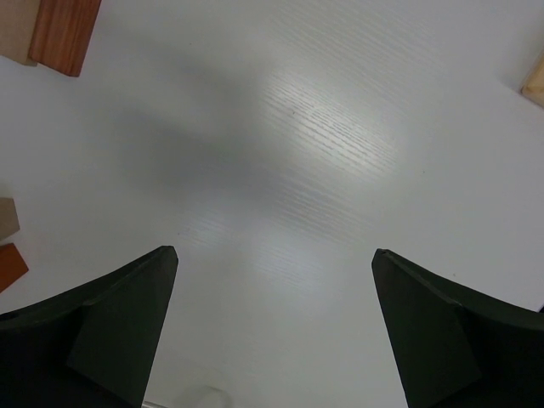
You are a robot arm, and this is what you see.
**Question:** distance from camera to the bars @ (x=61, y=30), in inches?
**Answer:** Approximately 9.2 in.

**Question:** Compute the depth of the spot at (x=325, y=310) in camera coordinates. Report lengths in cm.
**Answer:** Estimated at 34.6 cm.

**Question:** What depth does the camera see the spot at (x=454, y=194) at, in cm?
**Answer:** 31.4 cm, roughly.

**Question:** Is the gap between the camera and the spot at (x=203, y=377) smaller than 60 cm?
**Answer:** Yes

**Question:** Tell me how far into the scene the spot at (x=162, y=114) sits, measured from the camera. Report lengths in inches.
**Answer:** Depth: 10.6 in.

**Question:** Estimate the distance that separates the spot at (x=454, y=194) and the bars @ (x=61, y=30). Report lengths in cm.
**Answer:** Straight line: 34.8 cm.

